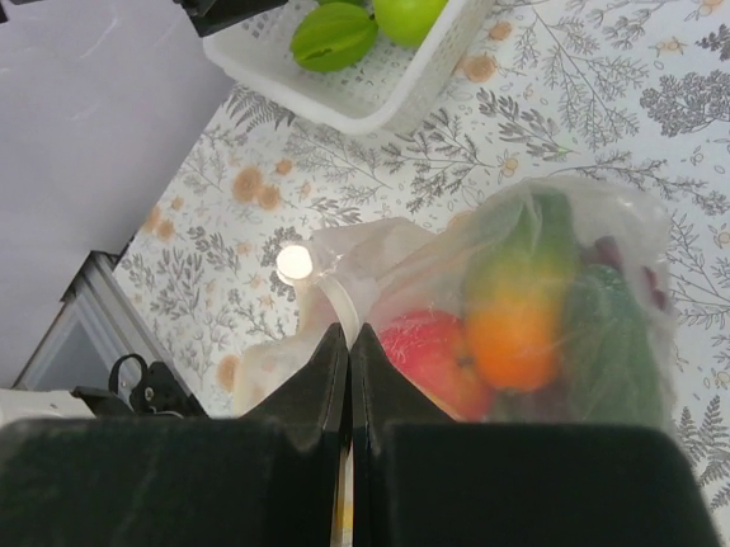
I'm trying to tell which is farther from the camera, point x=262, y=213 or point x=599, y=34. Looks like point x=262, y=213.
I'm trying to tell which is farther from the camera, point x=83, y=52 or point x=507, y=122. Looks like point x=83, y=52.
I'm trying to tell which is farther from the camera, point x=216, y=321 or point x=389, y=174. Looks like point x=216, y=321.
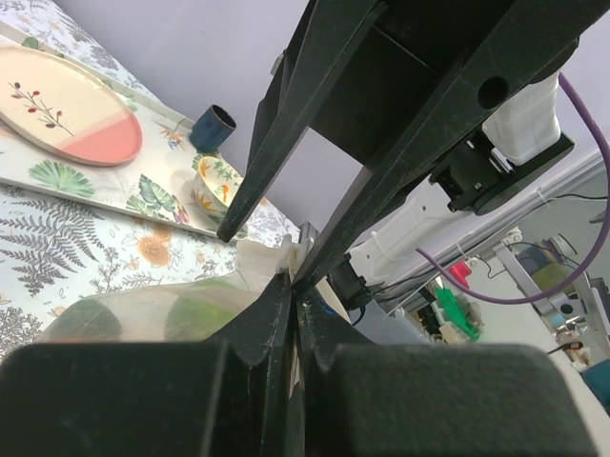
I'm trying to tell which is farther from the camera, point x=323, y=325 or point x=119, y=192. Looks like point x=119, y=192.
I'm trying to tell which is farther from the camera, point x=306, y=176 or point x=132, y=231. Looks like point x=306, y=176.
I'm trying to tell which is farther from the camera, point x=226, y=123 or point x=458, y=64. Looks like point x=226, y=123.
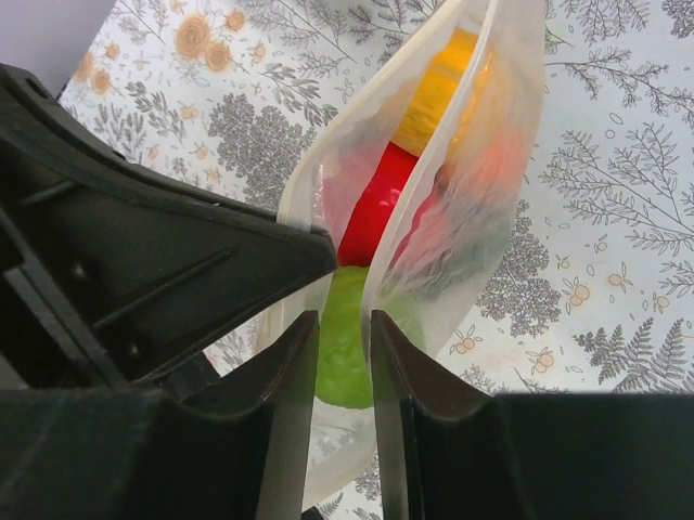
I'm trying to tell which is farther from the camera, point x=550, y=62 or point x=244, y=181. Looks like point x=244, y=181.
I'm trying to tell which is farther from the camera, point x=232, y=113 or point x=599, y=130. Looks like point x=232, y=113.
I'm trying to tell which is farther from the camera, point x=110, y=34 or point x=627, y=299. Looks like point x=110, y=34.
